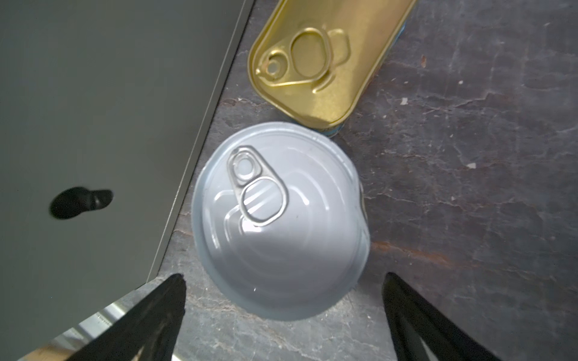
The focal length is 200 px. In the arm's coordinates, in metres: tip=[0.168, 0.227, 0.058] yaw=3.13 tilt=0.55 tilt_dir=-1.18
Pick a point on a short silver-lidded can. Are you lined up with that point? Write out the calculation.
Short silver-lidded can: at (278, 219)
Where the gripper would land: (281, 288)
Offset right in the image ≈ 0.001 m
Offset up in the image ≈ 0.032 m
Image right, in the arm's axes = (cos(yaw), sin(yaw)) = (cos(3.13), sin(3.13)) = (-1.000, 0.012)
Image up, in the arm's axes = (-sin(yaw), cos(yaw)) = (-0.012, -1.000)
Move = offset right × image right + offset up × image up = 0.001 × (-1.000, 0.012) + 0.032 × (-0.012, -1.000) = (-0.001, -0.032) m
Target = tip + move = (0.168, 0.227) + (-0.001, -0.032) = (0.167, 0.195) m
Length of the move = √((-0.001)² + (-0.032)²) = 0.032 m
Lined up (within 0.02 m)? 0.032 ≥ 0.02, so no
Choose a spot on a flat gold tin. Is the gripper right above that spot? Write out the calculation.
Flat gold tin: at (322, 59)
Where the gripper would land: (281, 288)
Offset right in the image ≈ 0.019 m
Offset up in the image ≈ 0.098 m
Image right, in the arm's axes = (cos(yaw), sin(yaw)) = (cos(3.13), sin(3.13)) = (-1.000, 0.012)
Image up, in the arm's axes = (-sin(yaw), cos(yaw)) = (-0.012, -1.000)
Move = offset right × image right + offset up × image up = 0.019 × (-1.000, 0.012) + 0.098 × (-0.012, -1.000) = (-0.020, -0.098) m
Target = tip + move = (0.168, 0.227) + (-0.020, -0.098) = (0.148, 0.129) m
Length of the move = √((-0.020)² + (-0.098)²) = 0.100 m
Lined up (within 0.02 m)? 0.100 ≥ 0.02, so no
